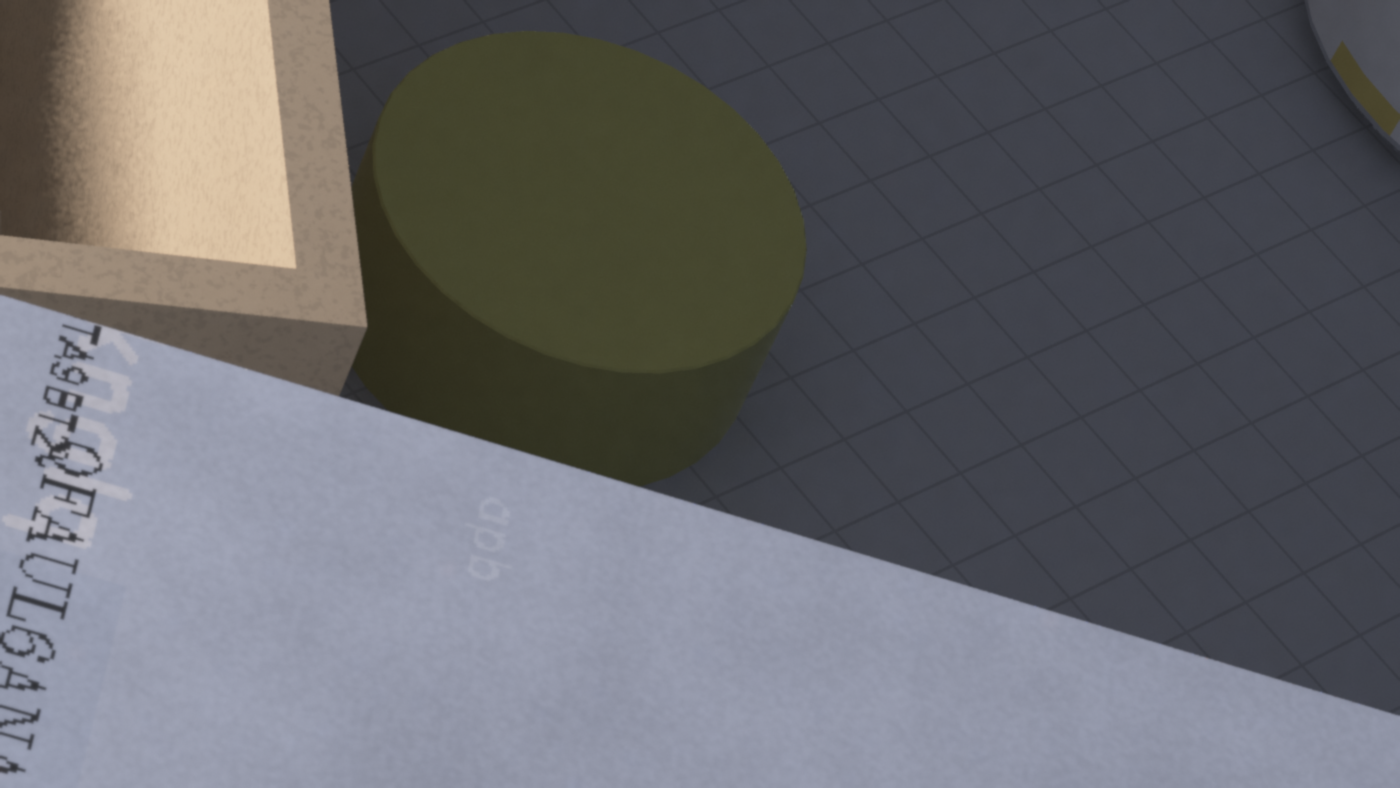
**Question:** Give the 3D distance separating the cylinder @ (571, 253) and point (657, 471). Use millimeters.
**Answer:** Estimated: 33 mm.

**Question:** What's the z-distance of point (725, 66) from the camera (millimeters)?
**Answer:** The depth is 771 mm.

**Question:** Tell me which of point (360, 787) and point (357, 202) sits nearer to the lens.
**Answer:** Point (360, 787).

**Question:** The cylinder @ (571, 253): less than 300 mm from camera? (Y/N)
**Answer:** N

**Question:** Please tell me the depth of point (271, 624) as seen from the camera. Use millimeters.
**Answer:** Approximately 473 mm.

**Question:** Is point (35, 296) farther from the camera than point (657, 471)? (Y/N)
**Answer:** N

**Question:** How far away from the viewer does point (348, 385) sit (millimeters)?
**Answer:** Approximately 709 mm.

